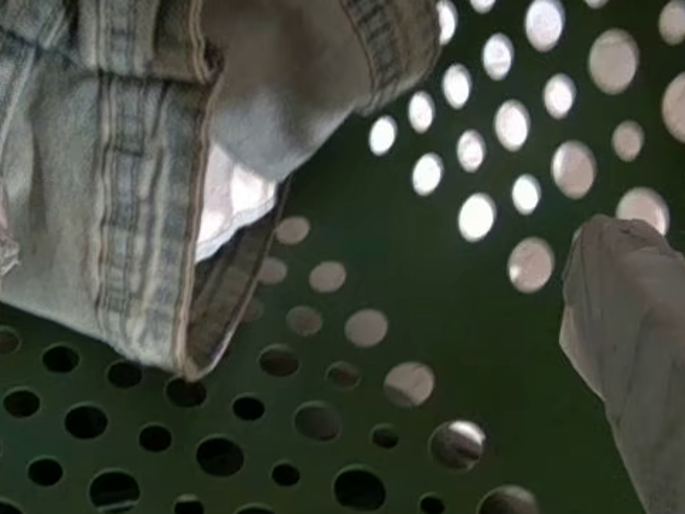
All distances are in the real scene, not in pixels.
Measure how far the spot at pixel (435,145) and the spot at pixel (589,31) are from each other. 2.9 inches
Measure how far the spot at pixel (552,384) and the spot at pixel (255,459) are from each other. 3.9 inches
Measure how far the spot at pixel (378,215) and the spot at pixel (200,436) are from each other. 4.2 inches
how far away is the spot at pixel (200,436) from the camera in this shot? 11.9 inches
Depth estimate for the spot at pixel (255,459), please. 11.7 inches
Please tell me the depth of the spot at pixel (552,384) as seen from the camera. 12.0 inches
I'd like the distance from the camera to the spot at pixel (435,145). 13.0 inches
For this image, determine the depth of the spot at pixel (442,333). 12.9 inches
